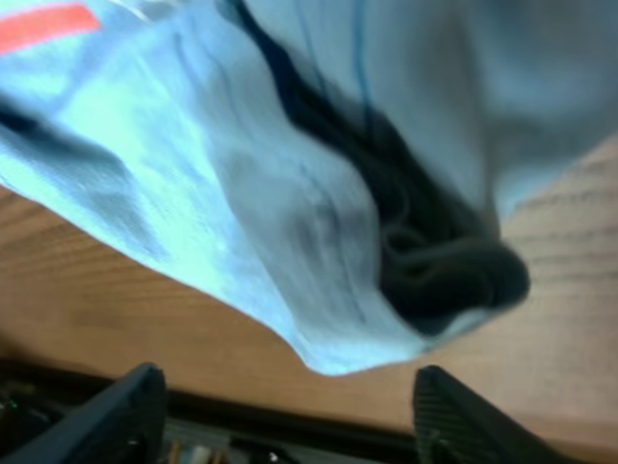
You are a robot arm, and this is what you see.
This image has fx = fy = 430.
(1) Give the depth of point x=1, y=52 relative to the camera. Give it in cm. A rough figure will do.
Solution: Roughly 11 cm.
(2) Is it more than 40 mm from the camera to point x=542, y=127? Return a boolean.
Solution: True
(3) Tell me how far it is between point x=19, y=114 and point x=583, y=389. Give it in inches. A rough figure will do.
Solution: My estimate is 8 in.
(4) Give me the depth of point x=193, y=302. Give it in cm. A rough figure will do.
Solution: Somewhere near 20 cm.
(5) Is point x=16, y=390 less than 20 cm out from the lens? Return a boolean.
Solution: False
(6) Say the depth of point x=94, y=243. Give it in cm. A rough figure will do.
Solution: Its depth is about 18 cm.
